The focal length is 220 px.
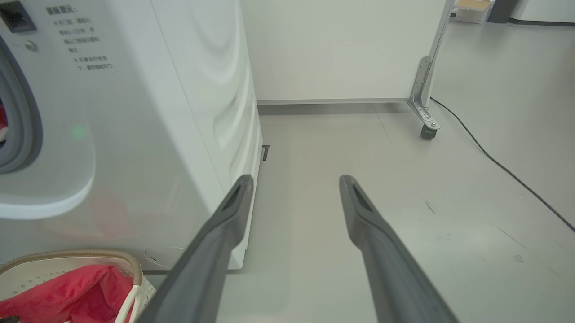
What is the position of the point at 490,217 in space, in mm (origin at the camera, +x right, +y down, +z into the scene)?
(524, 105, 538)

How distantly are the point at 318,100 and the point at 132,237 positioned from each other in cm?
75.2

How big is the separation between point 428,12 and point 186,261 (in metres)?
0.93

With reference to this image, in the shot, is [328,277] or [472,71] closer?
[328,277]

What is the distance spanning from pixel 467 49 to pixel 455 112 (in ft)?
3.51

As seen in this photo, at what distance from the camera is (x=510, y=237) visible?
1.621 ft

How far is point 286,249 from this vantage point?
20.36 inches

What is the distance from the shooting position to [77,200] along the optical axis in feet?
0.97

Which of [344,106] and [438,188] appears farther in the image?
[344,106]

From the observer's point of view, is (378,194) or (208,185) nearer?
(208,185)

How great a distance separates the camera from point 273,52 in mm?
754

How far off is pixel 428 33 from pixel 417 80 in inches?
5.93

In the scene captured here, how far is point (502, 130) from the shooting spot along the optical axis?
0.80 meters

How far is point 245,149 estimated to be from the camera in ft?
1.77

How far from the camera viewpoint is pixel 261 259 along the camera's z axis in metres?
0.50

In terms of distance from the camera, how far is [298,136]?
85.0 cm

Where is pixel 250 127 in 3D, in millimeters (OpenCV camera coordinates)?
(-97, -140, 619)
